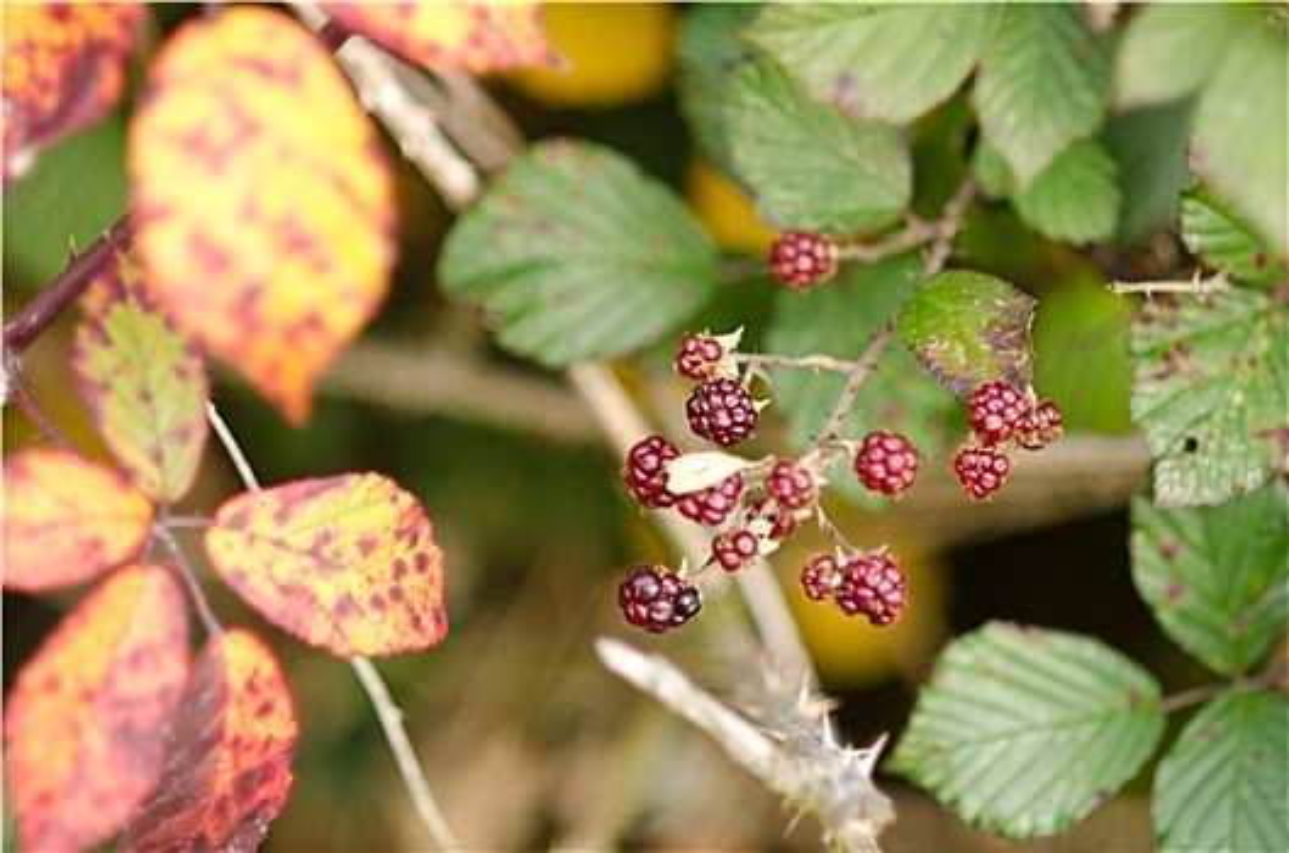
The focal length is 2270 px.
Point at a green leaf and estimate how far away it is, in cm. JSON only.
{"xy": [1029, 727], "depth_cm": 44.3}
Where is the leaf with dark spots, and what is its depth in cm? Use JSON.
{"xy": [335, 564], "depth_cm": 36.7}
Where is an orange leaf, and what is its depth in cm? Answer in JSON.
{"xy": [142, 383], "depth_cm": 37.4}
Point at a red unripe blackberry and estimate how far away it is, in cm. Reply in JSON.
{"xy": [656, 598], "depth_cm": 37.4}
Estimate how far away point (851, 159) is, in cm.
44.8
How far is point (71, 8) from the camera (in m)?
0.325
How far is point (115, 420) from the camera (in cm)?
37.2
